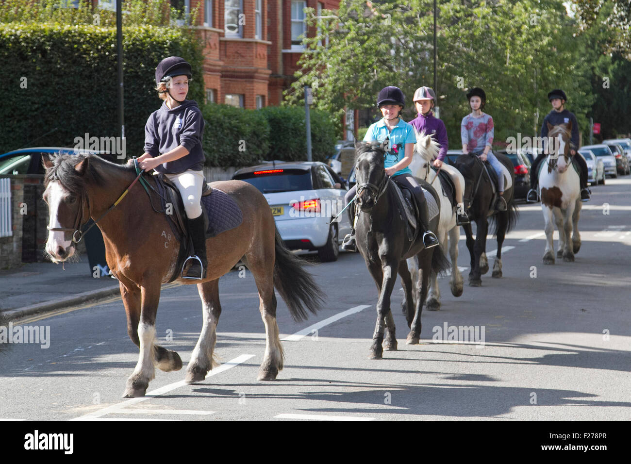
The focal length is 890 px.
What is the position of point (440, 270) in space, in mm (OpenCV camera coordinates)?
(1380, 422, 9812)

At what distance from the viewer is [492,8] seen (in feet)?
126

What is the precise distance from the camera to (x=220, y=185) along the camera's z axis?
783cm

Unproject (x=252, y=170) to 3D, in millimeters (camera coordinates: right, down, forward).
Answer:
(-1130, -1103, 15906)

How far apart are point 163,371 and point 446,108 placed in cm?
3242

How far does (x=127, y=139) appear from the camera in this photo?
21297 millimetres

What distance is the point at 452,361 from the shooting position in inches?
320

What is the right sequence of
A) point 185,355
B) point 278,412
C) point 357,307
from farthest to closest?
point 357,307 → point 185,355 → point 278,412

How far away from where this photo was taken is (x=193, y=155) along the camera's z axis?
7.10m

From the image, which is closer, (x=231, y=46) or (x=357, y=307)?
(x=357, y=307)

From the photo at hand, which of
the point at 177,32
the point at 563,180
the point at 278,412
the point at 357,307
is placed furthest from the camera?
the point at 177,32

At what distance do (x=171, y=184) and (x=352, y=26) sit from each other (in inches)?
1273

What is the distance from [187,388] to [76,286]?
22.4ft

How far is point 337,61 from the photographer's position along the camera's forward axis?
38.1 metres

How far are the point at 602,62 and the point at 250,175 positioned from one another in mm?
62745

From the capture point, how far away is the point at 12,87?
21391 mm

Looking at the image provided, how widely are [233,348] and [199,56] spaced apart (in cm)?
1510

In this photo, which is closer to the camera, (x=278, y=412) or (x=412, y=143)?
(x=278, y=412)

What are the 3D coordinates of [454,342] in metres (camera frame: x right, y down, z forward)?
(1.41, 1.12, 9.00)

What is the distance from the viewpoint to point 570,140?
50.4 ft

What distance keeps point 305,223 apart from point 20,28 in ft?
33.0

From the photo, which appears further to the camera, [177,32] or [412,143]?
[177,32]

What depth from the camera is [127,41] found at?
21.1m
